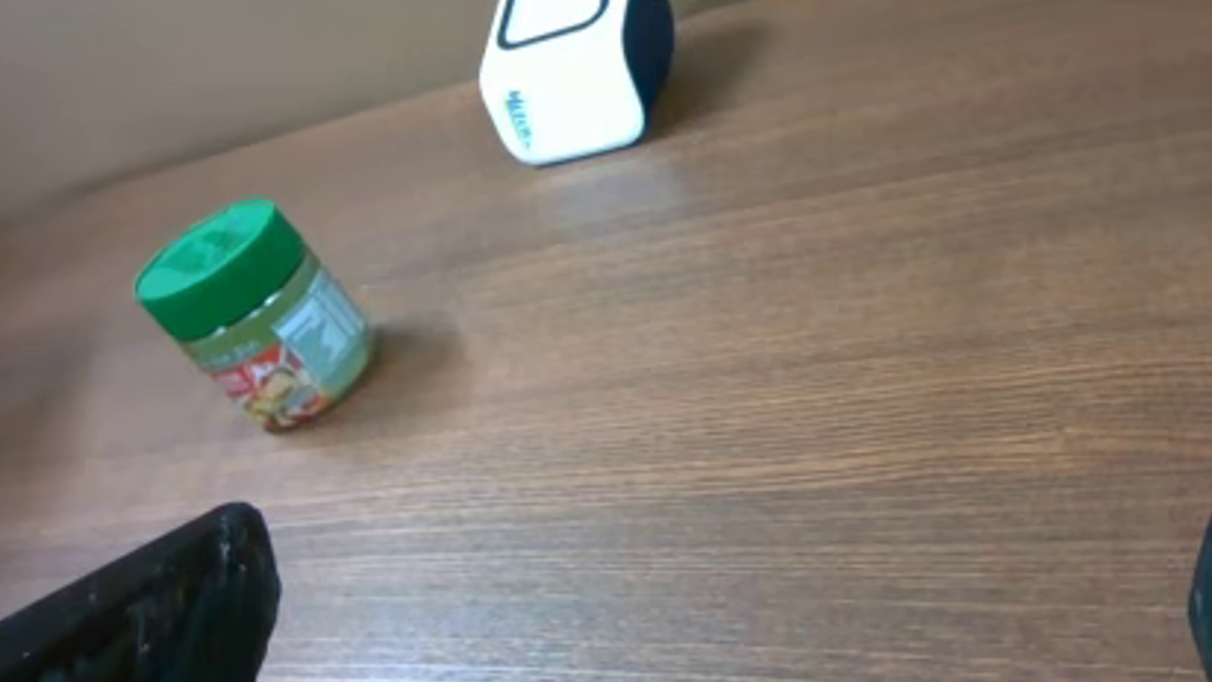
Q1. For a two-finger grasp, how wide is the small bottle @ <236, 292>?
a) 6.1 cm
b) 3.3 cm
c) 1.0 cm
d) 1.8 cm
A1. a

Q2. I'd like the real length of the small bottle @ <236, 292>, please.
a) 19.1 cm
b) 37.7 cm
c) 9.7 cm
A2. c

Q3. Could you estimate how far the small bottle @ <236, 292> is from the camera?
a) 25.4 cm
b) 38.6 cm
A3. b

